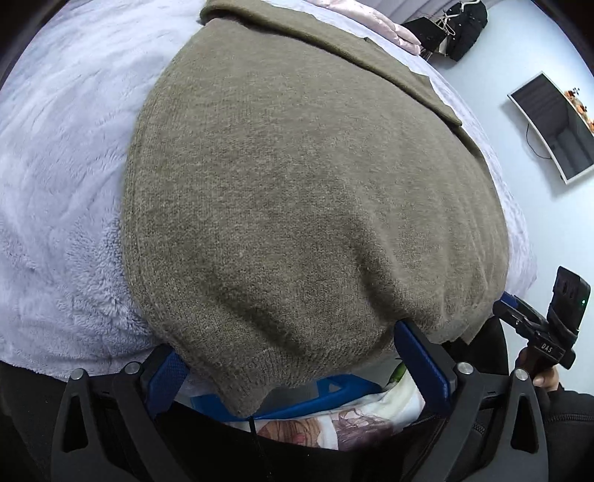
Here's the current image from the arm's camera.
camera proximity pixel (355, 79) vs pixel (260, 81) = pixel (260, 81)
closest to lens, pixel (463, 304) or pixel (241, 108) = pixel (241, 108)
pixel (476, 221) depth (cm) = 16.7
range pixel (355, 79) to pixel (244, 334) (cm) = 20.5
